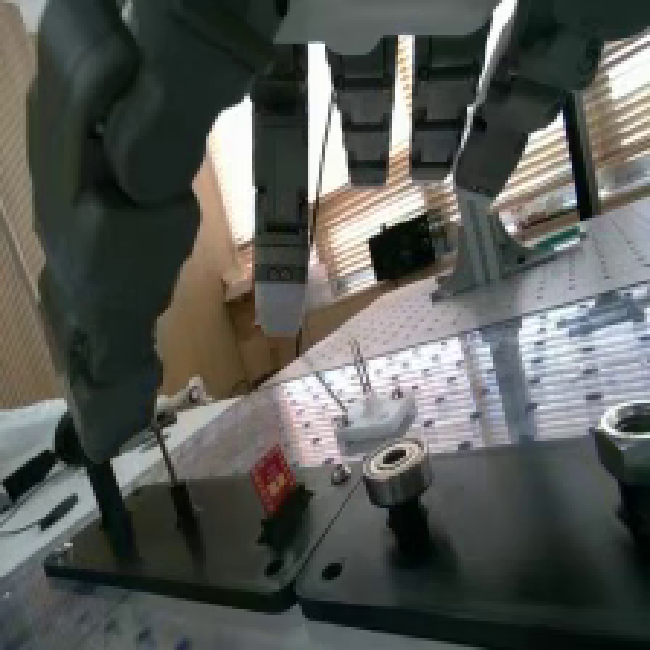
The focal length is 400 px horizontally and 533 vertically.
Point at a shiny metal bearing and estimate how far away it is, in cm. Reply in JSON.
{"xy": [398, 471], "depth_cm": 12.7}
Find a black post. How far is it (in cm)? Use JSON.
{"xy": [576, 129], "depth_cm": 163.5}
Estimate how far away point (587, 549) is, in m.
0.10
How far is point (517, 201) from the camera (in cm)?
244.7
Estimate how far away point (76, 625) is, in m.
0.17
